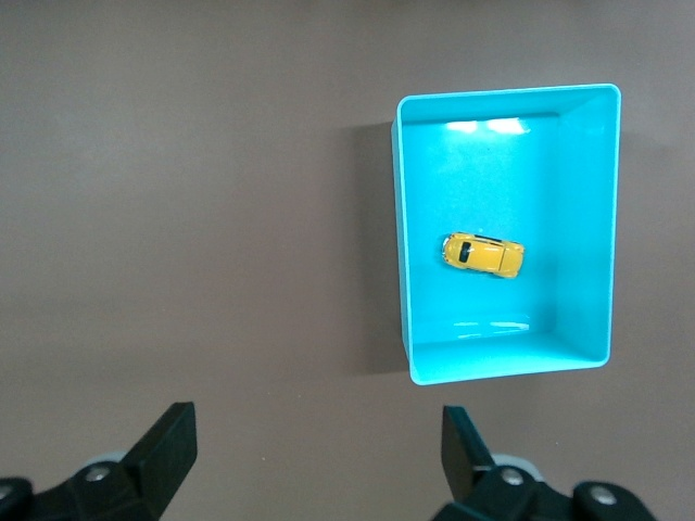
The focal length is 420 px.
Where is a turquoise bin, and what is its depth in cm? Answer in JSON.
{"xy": [510, 165], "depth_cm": 54.6}
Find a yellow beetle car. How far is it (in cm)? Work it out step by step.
Pixel: (467, 250)
Edges: (443, 246), (522, 262)
Size in the image = sqrt((522 - 443)^2 + (262 - 246)^2) = 81 px
Real size ≈ 10.4 cm
Distance = focal length * real size / size in the image = 420 * 10.4 / 81 = 53.9 cm
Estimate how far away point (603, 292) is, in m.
0.476
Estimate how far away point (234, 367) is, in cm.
57.5
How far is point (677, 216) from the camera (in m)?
0.574
